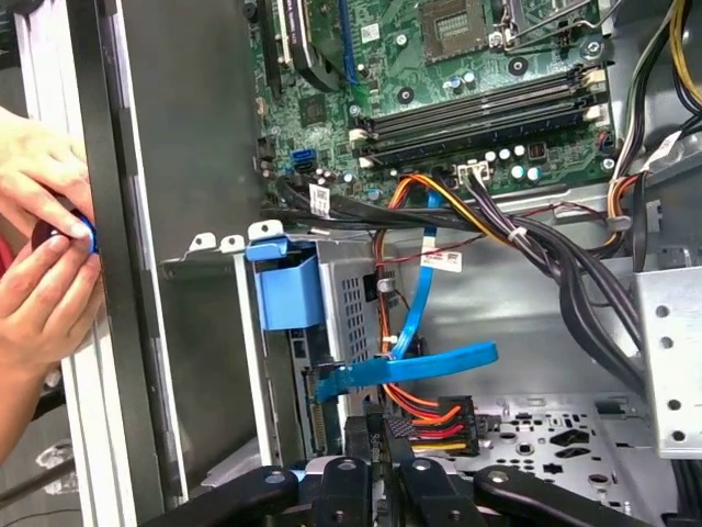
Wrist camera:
The distance from the camera to the spot at pixel (x=335, y=508) is 91 millimetres.
The distance from the camera to the spot at pixel (x=346, y=303) is 214 millimetres.
The distance from the camera to the spot at pixel (x=690, y=335) is 136 millimetres.
The distance from the camera to the spot at pixel (x=530, y=200) is 289 millimetres.
